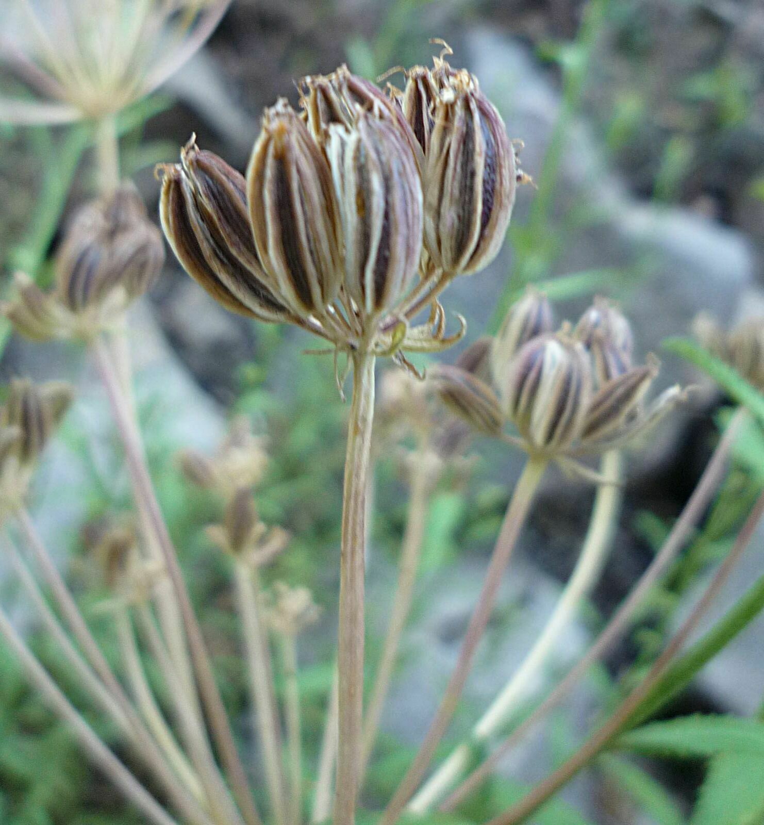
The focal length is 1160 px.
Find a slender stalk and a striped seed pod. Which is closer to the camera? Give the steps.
Slender stalk: at (626, 609), depth ~ 7.7 cm
Striped seed pod: at (295, 213), depth ~ 5.2 cm
Compare the depths: 5.2 < 7.7
Answer: striped seed pod
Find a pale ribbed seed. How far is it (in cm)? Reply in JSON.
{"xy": [376, 210], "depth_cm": 5.2}
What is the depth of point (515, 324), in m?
0.07
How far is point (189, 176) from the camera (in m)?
0.06
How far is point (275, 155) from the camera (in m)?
0.05
